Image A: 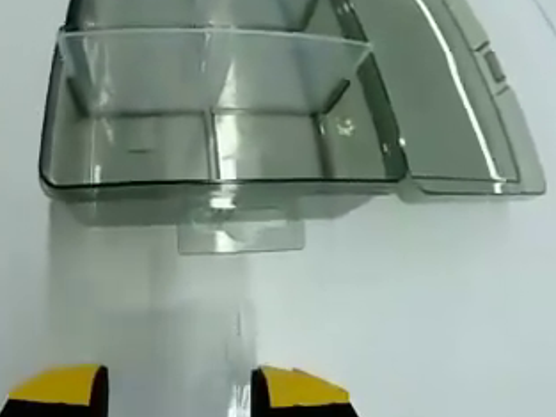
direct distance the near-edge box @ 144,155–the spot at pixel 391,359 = 0.137 m.
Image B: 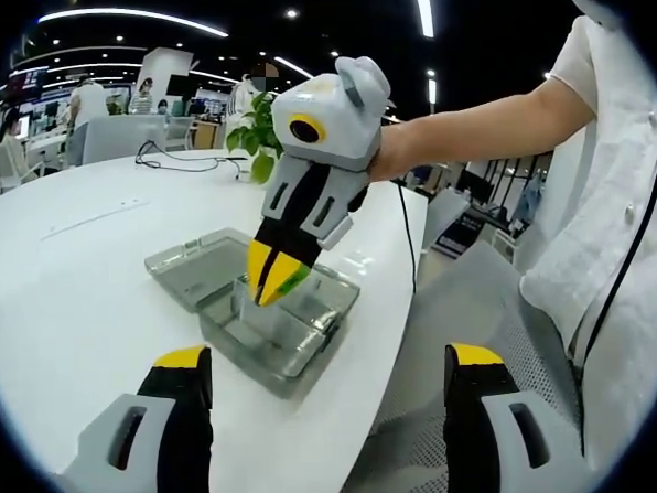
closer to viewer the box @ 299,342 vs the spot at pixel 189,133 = The box @ 299,342.
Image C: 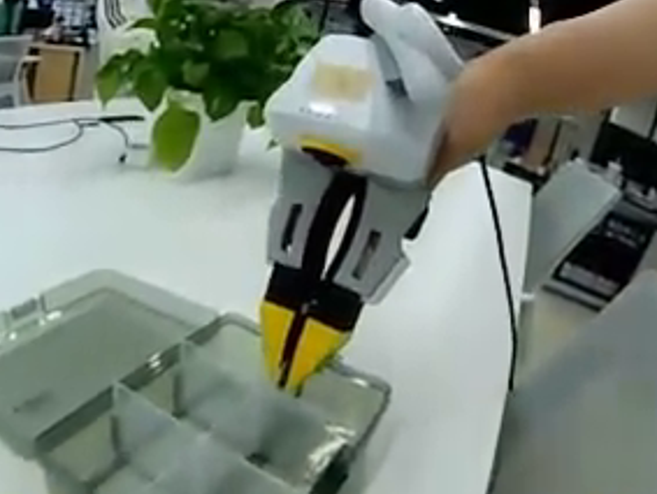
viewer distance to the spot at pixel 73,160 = 0.686 m.
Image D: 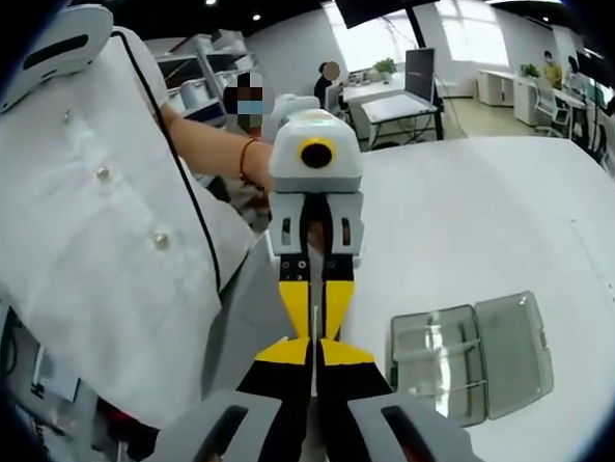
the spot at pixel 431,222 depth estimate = 0.400 m.
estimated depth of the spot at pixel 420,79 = 0.633 m.
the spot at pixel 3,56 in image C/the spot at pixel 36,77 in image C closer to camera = The spot at pixel 3,56 in image C.
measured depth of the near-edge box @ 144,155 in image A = 0.145 m.
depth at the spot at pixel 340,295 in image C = 0.253 m.
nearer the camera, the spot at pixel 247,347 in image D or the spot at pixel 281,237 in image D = The spot at pixel 281,237 in image D.
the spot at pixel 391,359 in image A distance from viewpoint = 0.151 m.
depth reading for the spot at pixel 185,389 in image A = 0.125 m.
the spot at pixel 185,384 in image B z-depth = 0.058 m.
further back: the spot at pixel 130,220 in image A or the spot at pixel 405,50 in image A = The spot at pixel 405,50 in image A.
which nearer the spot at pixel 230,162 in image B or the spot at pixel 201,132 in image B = The spot at pixel 230,162 in image B.
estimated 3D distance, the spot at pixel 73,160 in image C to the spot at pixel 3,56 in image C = 2.560 m.
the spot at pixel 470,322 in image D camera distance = 0.212 m.
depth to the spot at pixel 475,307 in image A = 0.172 m.
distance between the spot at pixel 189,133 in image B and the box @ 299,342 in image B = 3.284 m.
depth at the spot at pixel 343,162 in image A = 0.157 m.
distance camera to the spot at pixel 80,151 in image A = 0.134 m.
